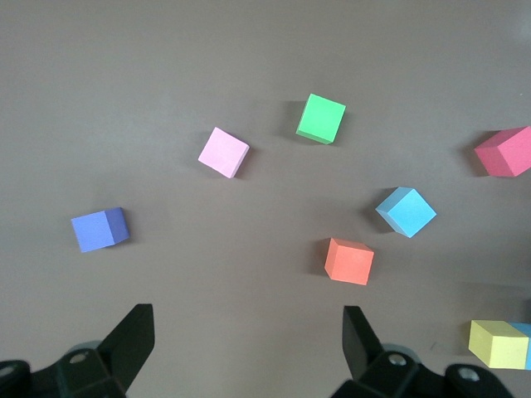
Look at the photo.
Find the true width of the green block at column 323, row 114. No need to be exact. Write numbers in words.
Six centimetres
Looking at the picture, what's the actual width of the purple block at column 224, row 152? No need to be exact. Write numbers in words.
Six centimetres
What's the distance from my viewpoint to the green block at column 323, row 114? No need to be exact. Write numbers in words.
Fifty-two centimetres
